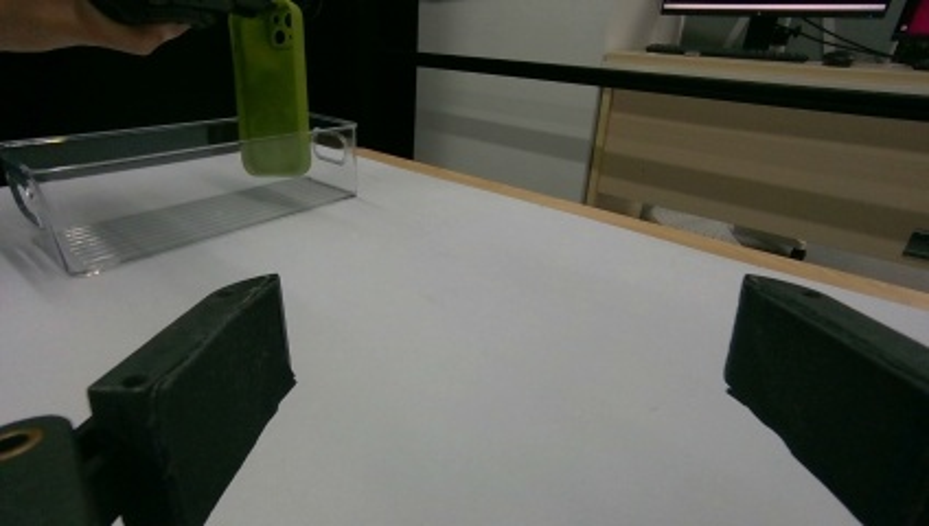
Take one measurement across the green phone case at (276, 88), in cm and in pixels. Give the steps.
Actual span ≈ 6.3 cm
Edges: (237, 92), (305, 86)
Span in pixels = √((305 - 237)² + (92 - 86)²) = 68 px
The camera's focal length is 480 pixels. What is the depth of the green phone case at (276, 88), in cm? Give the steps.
Distance = focal length × actual span / span in pixels = 480 × 6.3 / 68 = 44.5 cm
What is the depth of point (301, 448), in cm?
20.1
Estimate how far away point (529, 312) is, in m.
0.307
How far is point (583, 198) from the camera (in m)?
1.581
